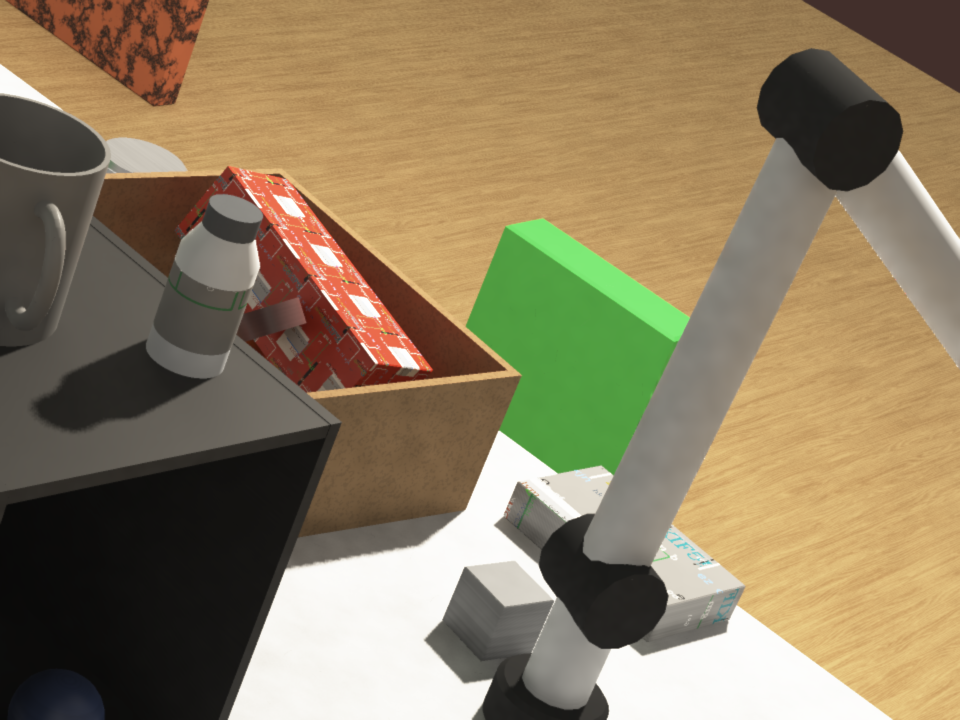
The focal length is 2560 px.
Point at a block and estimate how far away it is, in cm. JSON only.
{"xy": [497, 610], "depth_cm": 171.8}
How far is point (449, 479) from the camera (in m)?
1.869
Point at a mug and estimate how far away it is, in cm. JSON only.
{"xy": [43, 211], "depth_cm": 129.8}
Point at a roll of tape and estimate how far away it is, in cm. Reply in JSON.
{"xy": [271, 319], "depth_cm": 178.7}
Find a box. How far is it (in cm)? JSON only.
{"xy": [325, 290], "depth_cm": 183.0}
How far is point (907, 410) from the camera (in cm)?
462.0
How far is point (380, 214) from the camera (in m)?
4.552
